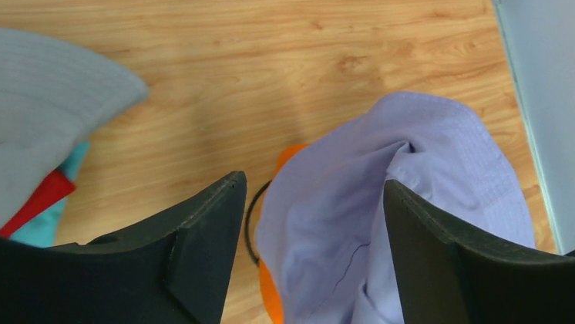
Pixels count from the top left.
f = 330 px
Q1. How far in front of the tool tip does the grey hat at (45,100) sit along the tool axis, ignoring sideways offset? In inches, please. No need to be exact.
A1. About 3 in along the axis.

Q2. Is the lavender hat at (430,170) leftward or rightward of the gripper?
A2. Should be right.

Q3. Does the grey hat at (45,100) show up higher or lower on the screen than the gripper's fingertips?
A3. The grey hat at (45,100) is higher in the frame.

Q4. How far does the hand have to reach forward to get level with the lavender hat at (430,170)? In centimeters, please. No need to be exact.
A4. That'd be 3 cm.

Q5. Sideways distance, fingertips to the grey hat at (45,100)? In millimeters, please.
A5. 191 mm to the left, roughly.

